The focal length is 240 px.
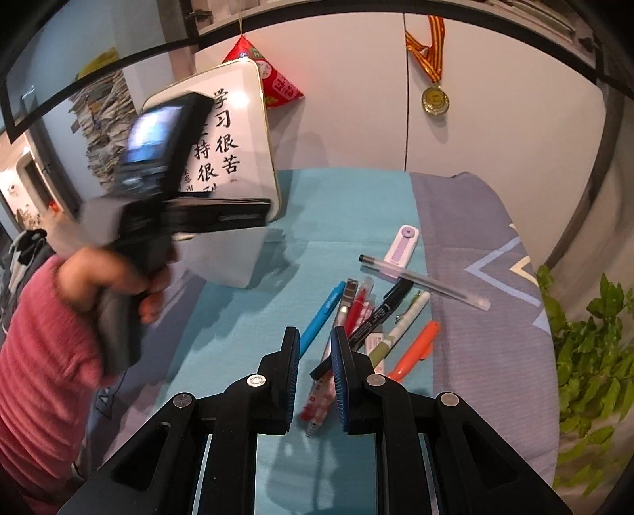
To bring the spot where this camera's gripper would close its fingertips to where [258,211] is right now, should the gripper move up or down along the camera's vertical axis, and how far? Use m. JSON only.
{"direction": "up", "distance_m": 0.081}

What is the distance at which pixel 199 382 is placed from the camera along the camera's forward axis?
197mm

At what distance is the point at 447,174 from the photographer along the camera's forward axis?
1.615 feet

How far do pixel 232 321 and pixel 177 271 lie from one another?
0.126 m

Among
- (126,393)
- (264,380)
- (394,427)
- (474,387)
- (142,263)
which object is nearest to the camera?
(394,427)

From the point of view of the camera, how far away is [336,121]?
0.484 meters

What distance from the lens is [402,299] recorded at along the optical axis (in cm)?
22.2

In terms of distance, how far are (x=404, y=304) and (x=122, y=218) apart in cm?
23.7

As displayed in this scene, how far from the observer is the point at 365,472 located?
0.134 meters

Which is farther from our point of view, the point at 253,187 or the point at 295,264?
the point at 253,187

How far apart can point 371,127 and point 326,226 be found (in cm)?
33.2

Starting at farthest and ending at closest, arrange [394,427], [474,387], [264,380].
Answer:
[474,387]
[264,380]
[394,427]

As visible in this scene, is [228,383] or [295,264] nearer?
[228,383]

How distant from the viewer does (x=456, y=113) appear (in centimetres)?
37.2

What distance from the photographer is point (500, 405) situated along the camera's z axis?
0.143m

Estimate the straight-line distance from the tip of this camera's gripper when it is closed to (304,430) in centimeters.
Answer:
9.7

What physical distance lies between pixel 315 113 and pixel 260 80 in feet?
0.902

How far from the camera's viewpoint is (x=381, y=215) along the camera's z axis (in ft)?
1.016

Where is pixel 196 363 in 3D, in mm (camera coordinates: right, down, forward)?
(-118, 92, 210)

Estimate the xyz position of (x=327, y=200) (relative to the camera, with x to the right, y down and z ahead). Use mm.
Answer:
(19, -103, 346)

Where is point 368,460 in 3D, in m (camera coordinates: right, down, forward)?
(0.041, 0.144, 0.141)

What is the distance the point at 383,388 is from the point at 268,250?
0.243 metres

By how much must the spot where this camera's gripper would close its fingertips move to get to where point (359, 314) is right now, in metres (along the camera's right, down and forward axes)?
(0.039, 0.002, 0.084)

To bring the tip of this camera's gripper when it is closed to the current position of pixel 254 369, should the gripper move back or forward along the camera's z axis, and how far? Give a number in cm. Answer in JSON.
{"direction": "forward", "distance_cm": 7.4}

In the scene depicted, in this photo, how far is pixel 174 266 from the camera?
30.3 centimetres

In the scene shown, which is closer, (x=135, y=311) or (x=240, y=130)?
(x=135, y=311)

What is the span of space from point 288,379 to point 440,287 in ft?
0.643
